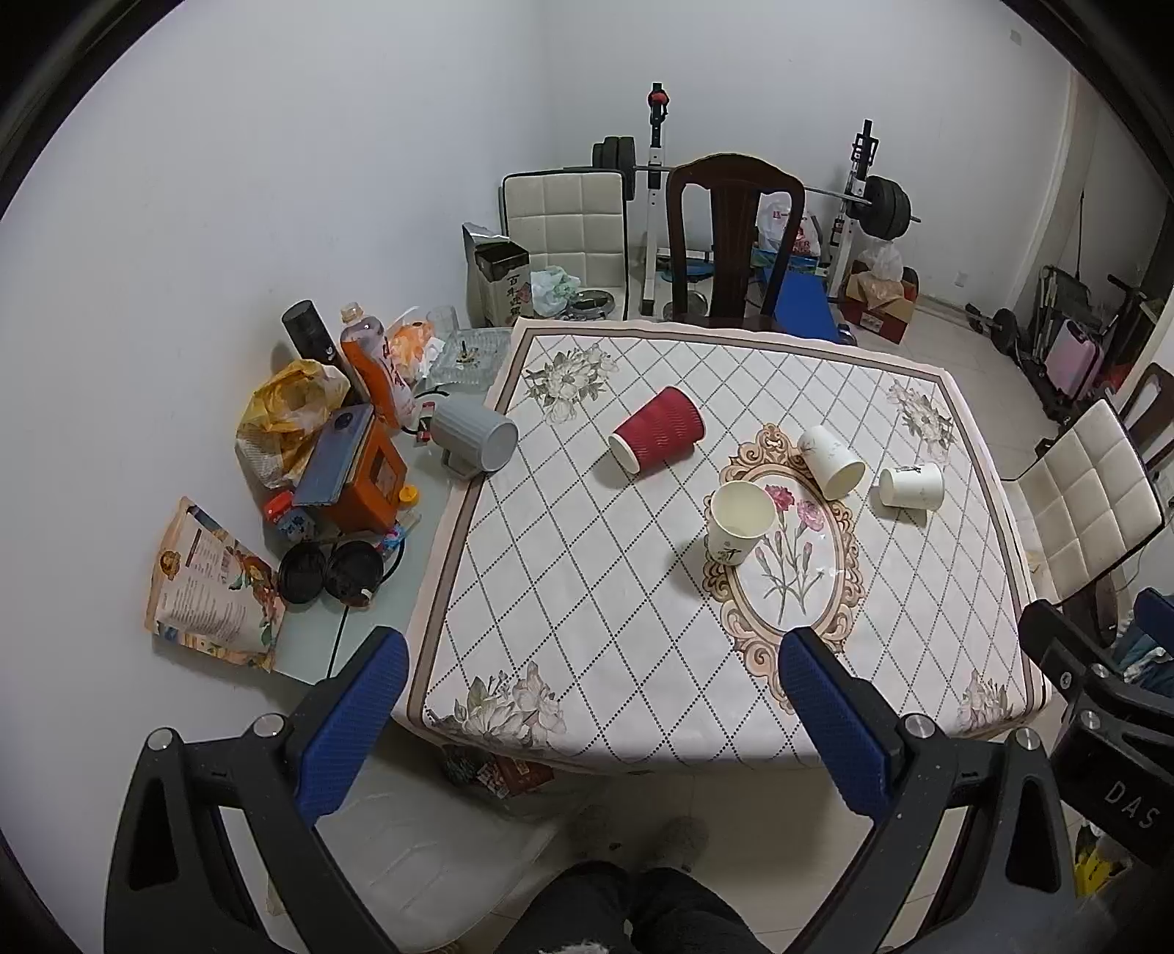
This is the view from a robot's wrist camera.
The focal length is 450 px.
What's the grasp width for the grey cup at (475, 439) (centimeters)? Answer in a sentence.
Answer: Edge to edge, the grey cup at (475, 439) spans 12 cm.
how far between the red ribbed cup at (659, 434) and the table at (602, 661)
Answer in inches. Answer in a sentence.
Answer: Measured point to point, the red ribbed cup at (659, 434) and the table at (602, 661) are 11 in apart.
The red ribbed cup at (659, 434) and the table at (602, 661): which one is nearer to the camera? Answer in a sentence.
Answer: Of the red ribbed cup at (659, 434) and the table at (602, 661), the one in front from the camera's view is the table.
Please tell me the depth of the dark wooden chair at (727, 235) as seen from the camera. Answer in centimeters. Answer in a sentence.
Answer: The z-distance from the camera to the dark wooden chair at (727, 235) is 115 cm.
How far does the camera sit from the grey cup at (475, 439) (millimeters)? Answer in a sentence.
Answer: The grey cup at (475, 439) appears at a camera distance of 575 mm.
